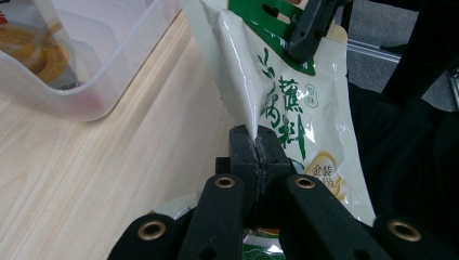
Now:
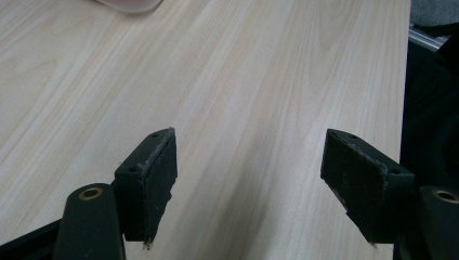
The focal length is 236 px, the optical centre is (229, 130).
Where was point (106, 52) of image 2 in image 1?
[69, 159]
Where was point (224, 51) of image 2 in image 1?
[171, 140]
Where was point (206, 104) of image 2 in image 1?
[156, 193]
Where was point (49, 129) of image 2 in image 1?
[18, 240]
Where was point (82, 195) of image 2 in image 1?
on the gripper
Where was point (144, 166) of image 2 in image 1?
on the gripper
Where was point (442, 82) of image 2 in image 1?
[383, 122]
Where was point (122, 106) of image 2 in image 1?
[83, 207]
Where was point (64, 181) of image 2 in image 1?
out of view
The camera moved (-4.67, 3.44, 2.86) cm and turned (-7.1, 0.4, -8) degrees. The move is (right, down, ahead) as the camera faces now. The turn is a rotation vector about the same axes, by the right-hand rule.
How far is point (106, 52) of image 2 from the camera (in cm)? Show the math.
In image 1: (69, 159)
Lens distortion: small
Without the rotation = (69, 159) rotated by (7.1, -0.4, 8) degrees = (66, 107)
Parallax in y = 107 − 52 = 55 px
Pixels from centre = 107 − 130 = -23 px
Depth = (focal length × move down − pixels from centre × move ahead) / parallax = (236 × 3.44 − (-23) × 2.86) / 55 = (811.84 − (-65.78)) / 55 = 877.62 / 55 = 16.0 cm
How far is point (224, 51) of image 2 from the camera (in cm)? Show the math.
In image 1: (171, 140)
Lens distortion: small
Without the rotation = (171, 140) rotated by (7.1, -0.4, 8) degrees = (170, 102)
Parallax in x = 170 − 224 = -54 px
Pixels from centre = 170 − 229 = -59 px
Depth = (focal length × move right − pixels from centre × move ahead) / parallax = (236 × (-4.67) − (-59) × 2.86) / (-54) = (-1102.12 − (-168.74)) / (-54) = -933.38 / (-54) = 17.3 cm
